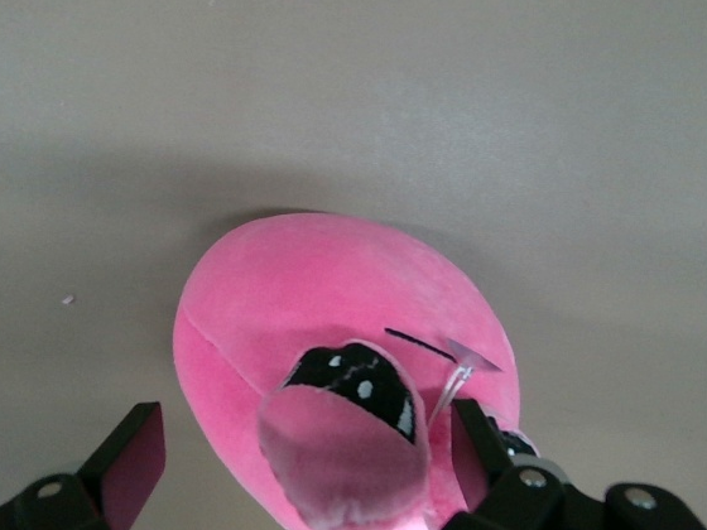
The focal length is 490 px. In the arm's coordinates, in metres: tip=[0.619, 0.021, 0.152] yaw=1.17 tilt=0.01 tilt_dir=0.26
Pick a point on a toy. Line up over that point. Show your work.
Toy: pixel (330, 337)
Where the gripper would land: (307, 409)
Offset right in the picture ≈ 0.008 m
Offset up in the picture ≈ 0.017 m
Picture right, in the arm's axes = (cos(yaw), sin(yaw)) = (cos(1.17), sin(1.17)) = (0.390, 0.921)
Picture up, in the arm's axes = (-sin(yaw), cos(yaw)) = (-0.921, 0.390)
Move = offset right × picture right + offset up × picture up = 0.008 × (0.390, 0.921) + 0.017 × (-0.921, 0.390) = (-0.013, 0.014) m
New position = tip + move = (0.619, 0.021) + (-0.013, 0.014) = (0.606, 0.035) m
Distance to move = √((-0.013)² + 0.014²) = 0.019 m
Lined up to begin with (within 0.02 m)? 0.019 < 0.02, so yes
